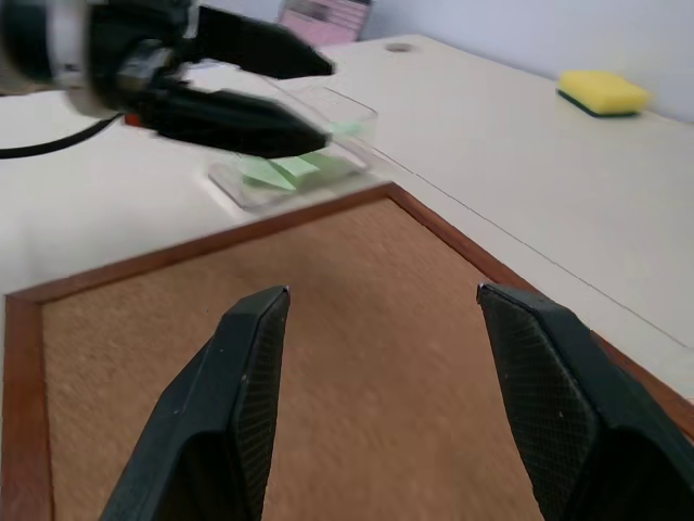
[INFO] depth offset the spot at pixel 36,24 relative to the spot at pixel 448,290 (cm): -9
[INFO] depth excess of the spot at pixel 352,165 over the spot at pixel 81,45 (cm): 24
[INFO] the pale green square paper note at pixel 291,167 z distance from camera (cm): 37
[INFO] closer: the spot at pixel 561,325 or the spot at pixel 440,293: spot at pixel 561,325
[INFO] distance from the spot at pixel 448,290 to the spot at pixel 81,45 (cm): 23
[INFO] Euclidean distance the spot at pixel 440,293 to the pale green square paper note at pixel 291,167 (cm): 18
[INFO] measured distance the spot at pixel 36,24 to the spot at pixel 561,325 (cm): 22
